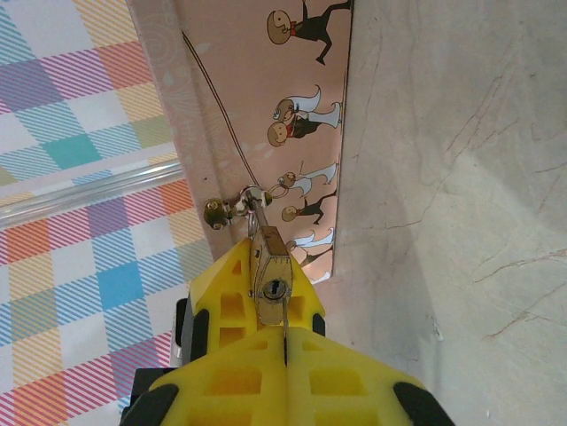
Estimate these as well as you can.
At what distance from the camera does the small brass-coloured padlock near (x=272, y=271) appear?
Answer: 5 inches.
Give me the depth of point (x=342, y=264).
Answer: 10 inches.
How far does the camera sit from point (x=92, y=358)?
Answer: 26 inches.
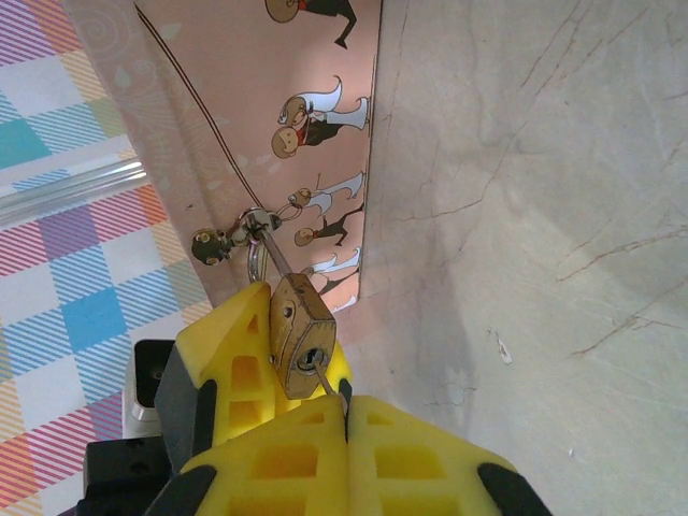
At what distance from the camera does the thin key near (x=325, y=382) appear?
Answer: 5 inches.
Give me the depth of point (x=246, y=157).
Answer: 6 inches.
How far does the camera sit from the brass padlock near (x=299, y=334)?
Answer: 5 inches.
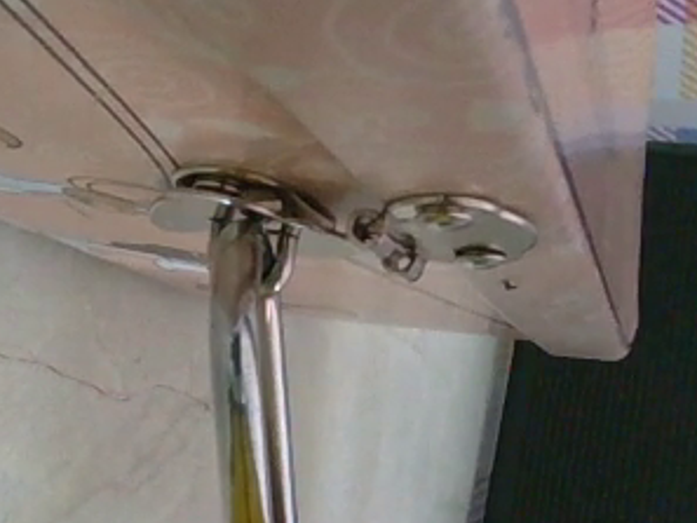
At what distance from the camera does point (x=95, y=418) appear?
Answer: 7 inches.
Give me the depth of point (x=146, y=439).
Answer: 8 inches.
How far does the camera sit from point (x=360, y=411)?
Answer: 13 inches.
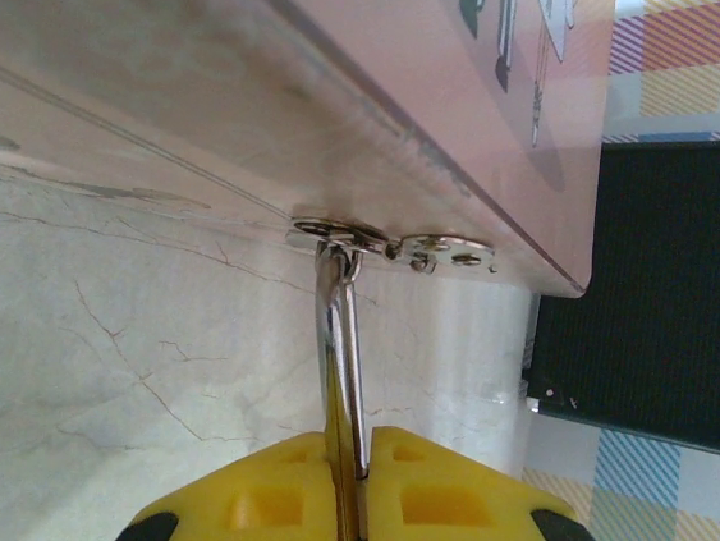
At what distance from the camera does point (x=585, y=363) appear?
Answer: 20 inches.
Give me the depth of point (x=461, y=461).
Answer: 3 inches.
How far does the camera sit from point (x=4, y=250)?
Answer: 4 inches.
